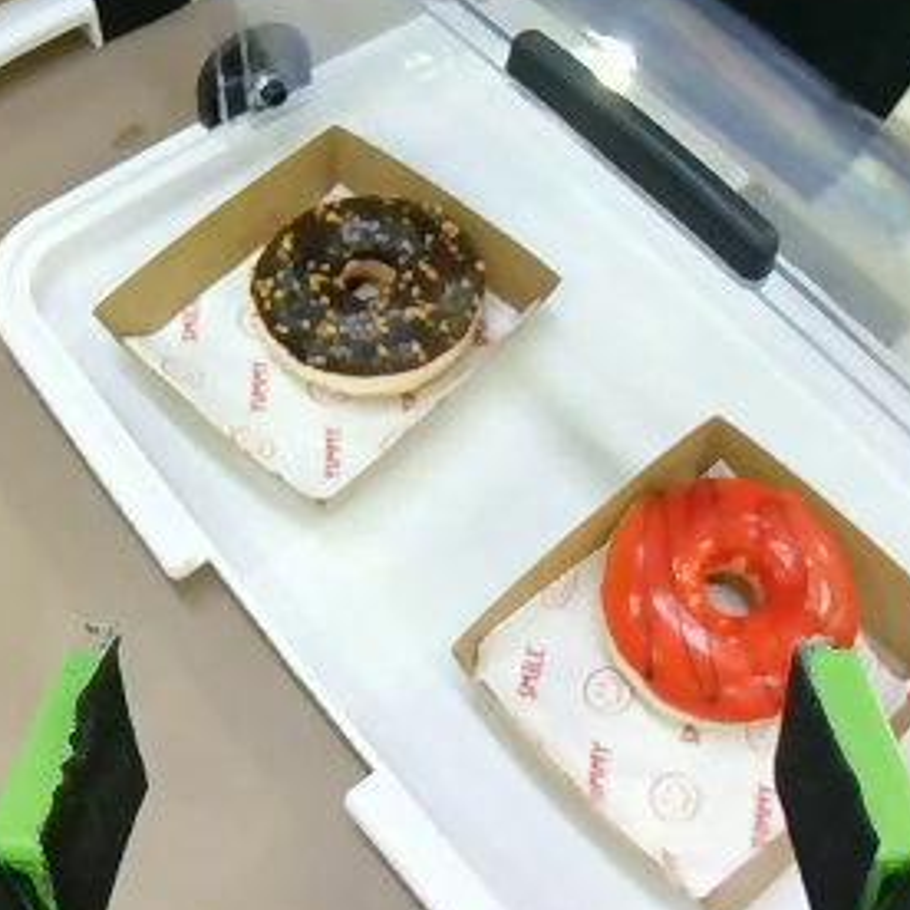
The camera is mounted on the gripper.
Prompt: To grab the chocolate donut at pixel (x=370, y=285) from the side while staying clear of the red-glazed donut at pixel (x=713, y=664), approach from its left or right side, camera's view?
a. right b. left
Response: b

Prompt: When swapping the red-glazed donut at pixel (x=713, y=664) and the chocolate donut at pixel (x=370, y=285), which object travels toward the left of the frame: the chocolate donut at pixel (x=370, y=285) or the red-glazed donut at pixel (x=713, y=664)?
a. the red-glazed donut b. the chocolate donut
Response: a

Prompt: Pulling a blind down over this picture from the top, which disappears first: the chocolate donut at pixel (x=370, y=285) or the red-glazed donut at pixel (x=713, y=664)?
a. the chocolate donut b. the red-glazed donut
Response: a

